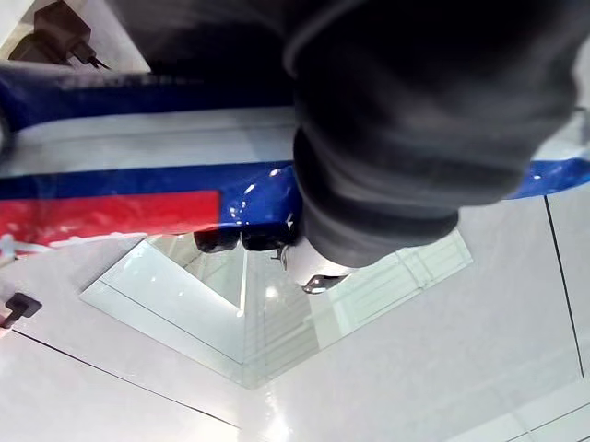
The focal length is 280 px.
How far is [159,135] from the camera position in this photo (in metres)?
0.066

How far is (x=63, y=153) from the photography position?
0.062 meters

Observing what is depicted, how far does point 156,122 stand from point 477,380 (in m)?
1.351

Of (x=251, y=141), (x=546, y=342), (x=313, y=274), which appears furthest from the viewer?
(x=546, y=342)

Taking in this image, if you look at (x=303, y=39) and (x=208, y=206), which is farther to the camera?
(x=208, y=206)

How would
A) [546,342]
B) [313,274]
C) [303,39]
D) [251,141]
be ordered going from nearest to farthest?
[303,39] < [251,141] < [313,274] < [546,342]

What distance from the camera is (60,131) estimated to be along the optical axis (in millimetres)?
61

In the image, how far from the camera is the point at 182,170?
0.070m

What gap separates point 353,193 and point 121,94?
57 millimetres

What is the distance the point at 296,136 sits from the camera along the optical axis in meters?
0.070

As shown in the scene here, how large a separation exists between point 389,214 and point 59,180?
77 mm

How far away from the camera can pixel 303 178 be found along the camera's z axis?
7.1 cm

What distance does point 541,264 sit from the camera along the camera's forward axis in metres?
0.872

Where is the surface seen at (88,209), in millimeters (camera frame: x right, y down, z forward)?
(-51, -6, 67)

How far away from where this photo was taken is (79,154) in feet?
0.206

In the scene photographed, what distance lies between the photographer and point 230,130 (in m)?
0.072

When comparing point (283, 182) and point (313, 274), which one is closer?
point (283, 182)

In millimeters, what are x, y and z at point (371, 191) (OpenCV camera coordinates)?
(15, -9, 61)

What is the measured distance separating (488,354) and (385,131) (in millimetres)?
1239

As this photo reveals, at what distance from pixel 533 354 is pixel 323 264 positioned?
1.342 m

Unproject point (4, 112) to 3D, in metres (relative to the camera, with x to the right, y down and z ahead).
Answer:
(-0.070, -0.028, 0.064)

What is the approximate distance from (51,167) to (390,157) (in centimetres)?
7.3
